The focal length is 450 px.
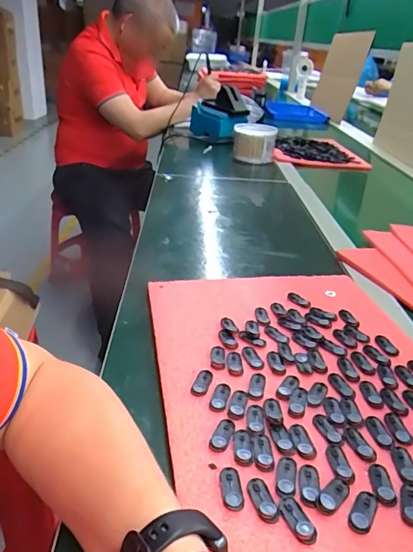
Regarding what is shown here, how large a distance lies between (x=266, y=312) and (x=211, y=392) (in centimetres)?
14.4

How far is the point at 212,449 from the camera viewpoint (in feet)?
1.090

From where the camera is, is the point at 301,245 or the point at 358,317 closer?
the point at 358,317

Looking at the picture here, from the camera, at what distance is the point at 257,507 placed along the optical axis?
0.292m

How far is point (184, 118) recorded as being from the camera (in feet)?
5.010

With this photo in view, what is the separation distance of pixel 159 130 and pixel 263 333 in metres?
1.180

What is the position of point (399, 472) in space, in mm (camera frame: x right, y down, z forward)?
(140, 142, 322)

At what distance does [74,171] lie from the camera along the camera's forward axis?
1.666 meters

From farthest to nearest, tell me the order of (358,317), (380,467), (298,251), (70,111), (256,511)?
(70,111) → (298,251) → (358,317) → (380,467) → (256,511)

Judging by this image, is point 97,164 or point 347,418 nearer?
point 347,418

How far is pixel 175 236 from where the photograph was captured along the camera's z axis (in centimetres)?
71.1

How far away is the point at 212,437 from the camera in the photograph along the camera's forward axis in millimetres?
340

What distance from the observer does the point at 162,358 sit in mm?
425

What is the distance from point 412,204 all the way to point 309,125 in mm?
876

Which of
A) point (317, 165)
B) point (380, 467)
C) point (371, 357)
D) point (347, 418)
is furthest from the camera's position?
point (317, 165)

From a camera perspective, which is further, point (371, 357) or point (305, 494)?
point (371, 357)

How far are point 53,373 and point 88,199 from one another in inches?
56.56

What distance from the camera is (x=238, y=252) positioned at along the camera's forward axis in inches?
26.30

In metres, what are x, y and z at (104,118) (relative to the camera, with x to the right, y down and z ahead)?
(-0.349, -0.540, 1.532)

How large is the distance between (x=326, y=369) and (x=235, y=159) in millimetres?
852

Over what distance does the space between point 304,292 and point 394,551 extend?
12.18 inches

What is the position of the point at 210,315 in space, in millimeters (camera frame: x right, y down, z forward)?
(4, 44, 489)

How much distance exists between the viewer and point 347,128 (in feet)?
5.761
